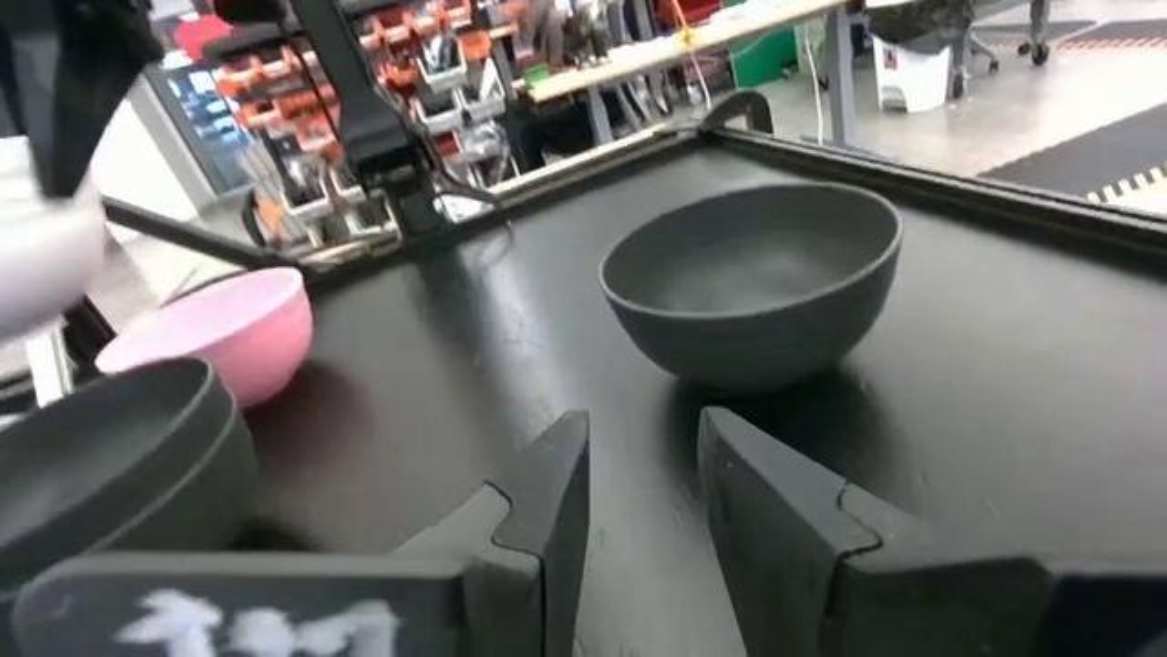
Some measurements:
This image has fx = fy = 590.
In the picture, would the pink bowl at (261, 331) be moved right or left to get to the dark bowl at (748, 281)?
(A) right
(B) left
(A) right
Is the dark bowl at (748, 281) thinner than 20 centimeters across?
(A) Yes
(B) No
(A) Yes
